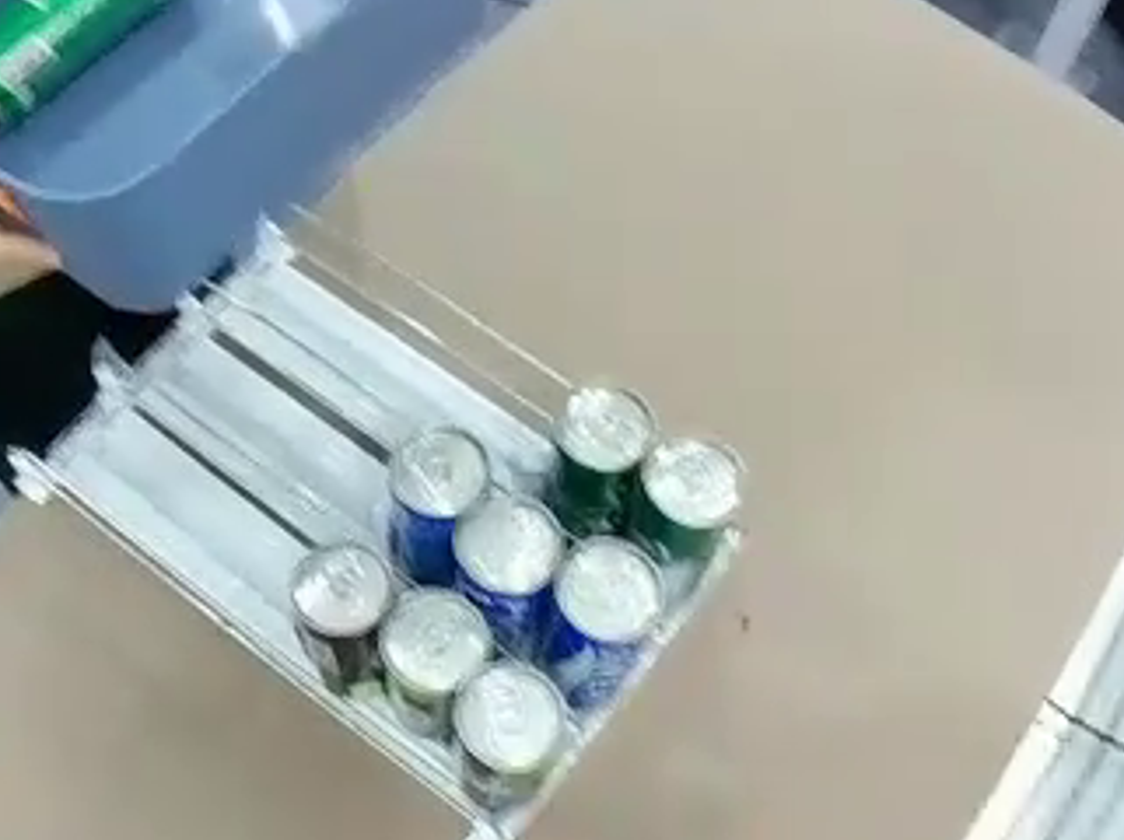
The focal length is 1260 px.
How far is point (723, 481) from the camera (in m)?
0.616
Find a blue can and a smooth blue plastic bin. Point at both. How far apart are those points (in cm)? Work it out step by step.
Blue can: at (604, 589), depth: about 59.5 cm
Smooth blue plastic bin: at (285, 64), depth: about 48.0 cm
Gap across the image: about 25.7 cm
Depth gap = 59.5 - 48.0 = 11.5 cm
Distance = sqrt(gap across the image^2 + depth gap^2) = sqrt(25.7^2 + 11.5^2) = 28.2 cm
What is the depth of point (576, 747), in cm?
69.6
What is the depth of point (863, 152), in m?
0.865
